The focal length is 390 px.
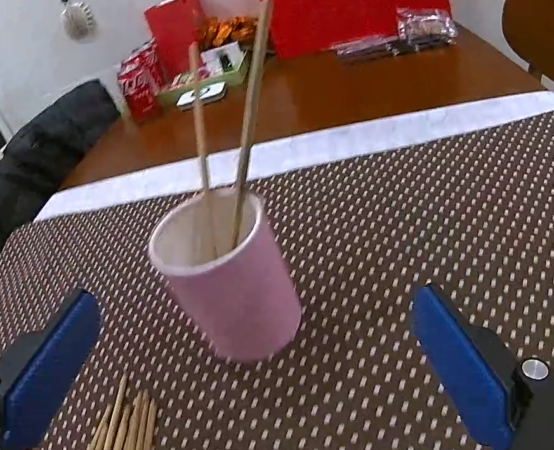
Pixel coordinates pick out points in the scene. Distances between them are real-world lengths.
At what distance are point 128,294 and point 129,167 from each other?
0.30 m

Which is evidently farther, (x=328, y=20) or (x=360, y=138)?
(x=328, y=20)

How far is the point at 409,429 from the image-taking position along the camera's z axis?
0.22 metres

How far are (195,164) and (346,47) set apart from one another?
1.427 feet

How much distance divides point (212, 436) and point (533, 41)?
91.5cm

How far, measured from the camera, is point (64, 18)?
92.7 cm

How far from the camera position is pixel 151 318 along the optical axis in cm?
35.3

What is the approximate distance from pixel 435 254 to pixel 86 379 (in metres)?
0.33

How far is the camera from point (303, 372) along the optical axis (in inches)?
10.83

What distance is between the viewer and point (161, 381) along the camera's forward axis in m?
0.30

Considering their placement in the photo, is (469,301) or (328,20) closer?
(469,301)

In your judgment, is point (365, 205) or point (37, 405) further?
point (365, 205)

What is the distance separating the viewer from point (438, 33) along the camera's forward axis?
67.0cm

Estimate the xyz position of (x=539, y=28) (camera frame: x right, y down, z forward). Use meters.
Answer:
(0.575, -0.398, 0.624)

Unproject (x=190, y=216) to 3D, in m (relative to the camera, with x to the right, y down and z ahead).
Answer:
(-0.064, -0.006, 0.286)

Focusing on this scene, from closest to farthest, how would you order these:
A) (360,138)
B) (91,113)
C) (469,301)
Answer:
1. (469,301)
2. (360,138)
3. (91,113)

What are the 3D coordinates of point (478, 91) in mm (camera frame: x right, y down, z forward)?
(295, -185, 490)

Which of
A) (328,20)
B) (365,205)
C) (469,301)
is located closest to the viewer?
(469,301)

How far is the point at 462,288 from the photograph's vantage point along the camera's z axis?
0.28 m

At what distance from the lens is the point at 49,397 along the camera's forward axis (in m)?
0.08

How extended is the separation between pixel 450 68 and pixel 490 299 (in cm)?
45.2

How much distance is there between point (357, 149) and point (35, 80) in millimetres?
1163

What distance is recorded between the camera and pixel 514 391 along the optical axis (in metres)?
0.07
